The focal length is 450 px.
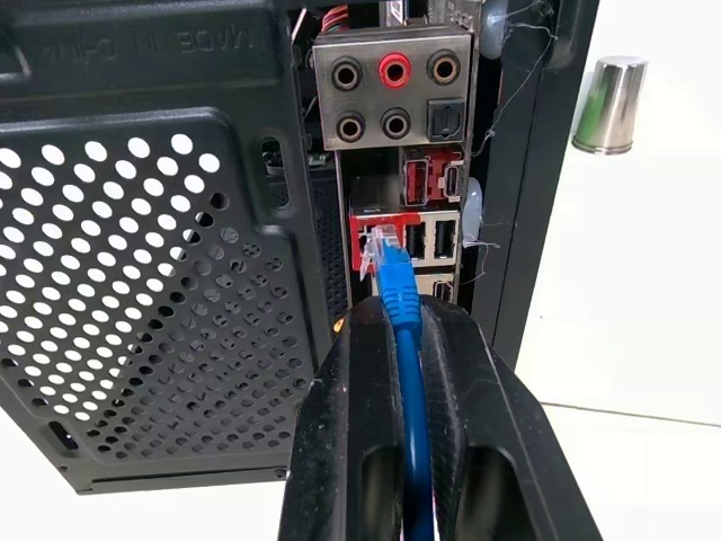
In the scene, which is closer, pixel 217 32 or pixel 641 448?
pixel 217 32

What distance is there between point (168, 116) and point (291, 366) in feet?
0.313

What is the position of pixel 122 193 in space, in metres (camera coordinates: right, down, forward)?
(-0.061, -0.021, 0.116)

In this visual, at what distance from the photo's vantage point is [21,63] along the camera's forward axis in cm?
9.6

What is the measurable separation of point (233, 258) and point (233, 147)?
3.5 cm

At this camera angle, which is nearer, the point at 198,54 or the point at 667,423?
the point at 198,54

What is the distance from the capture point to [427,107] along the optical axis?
114 millimetres

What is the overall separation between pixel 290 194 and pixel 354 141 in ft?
0.077

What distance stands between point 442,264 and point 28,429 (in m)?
0.168

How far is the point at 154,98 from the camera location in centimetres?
10.3

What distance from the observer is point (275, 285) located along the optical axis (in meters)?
0.140

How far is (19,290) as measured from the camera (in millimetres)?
131

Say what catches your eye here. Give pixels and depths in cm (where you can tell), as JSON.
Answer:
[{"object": "red-framed port", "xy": [365, 231], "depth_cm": 13.6}, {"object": "blue ethernet cable", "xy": [408, 371]}]

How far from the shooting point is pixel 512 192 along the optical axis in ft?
0.425

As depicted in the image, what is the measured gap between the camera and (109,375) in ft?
0.513

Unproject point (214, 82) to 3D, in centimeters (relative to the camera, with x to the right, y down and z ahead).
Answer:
(-3.3, -4.5, 10.4)

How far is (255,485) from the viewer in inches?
8.08

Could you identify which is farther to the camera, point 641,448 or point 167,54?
point 641,448
